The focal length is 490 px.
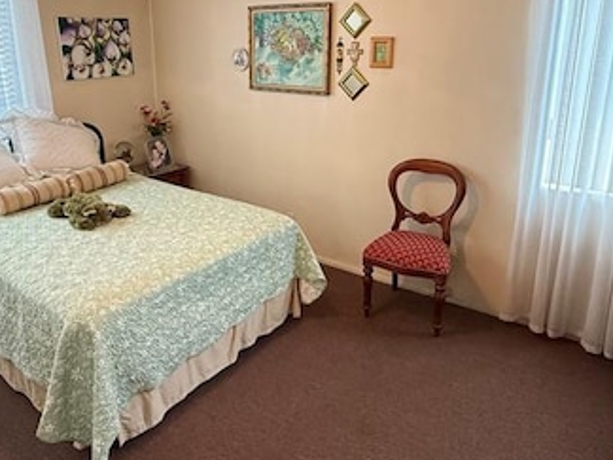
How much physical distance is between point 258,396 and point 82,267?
102 centimetres

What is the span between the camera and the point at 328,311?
10.3ft

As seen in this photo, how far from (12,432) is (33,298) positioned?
0.65 metres

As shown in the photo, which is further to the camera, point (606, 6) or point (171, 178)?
point (171, 178)

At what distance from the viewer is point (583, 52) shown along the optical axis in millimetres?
2317

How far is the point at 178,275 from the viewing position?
2.15 meters

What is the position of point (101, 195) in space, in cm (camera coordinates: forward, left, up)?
(302, 129, 24)

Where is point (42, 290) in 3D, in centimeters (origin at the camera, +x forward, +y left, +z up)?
(198, 107, -23)

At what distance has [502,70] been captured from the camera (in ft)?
8.51

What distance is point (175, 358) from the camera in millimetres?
2184

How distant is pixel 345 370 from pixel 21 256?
1.66 m

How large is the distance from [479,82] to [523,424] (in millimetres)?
1722

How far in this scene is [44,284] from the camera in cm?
201

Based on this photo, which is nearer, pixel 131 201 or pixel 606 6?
pixel 606 6

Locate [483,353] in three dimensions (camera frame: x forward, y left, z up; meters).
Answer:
(2.78, -0.96, -0.64)

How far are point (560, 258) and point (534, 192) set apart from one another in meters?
0.38

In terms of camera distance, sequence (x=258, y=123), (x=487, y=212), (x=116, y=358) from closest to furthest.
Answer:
(x=116, y=358) < (x=487, y=212) < (x=258, y=123)

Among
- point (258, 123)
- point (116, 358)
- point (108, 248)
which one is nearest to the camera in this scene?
point (116, 358)

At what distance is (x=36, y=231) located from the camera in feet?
8.10

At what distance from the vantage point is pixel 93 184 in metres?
3.10

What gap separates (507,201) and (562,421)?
1.13 m

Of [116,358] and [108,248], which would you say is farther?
[108,248]

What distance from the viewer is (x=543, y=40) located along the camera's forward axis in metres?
2.39
